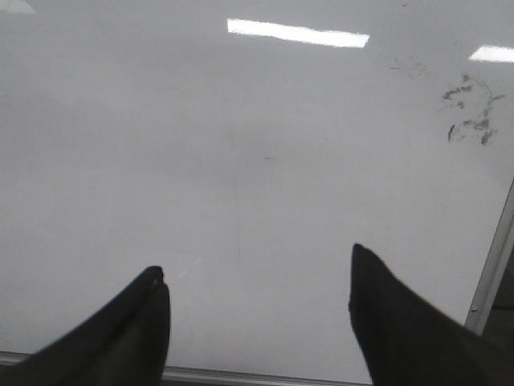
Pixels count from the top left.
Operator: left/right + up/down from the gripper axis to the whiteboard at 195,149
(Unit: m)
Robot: 0.058 meters left; 0.024 meters down
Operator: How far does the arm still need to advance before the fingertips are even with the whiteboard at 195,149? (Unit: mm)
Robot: ~243 millimeters
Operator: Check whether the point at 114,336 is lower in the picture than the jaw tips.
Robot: yes
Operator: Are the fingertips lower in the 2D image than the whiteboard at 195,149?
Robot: yes
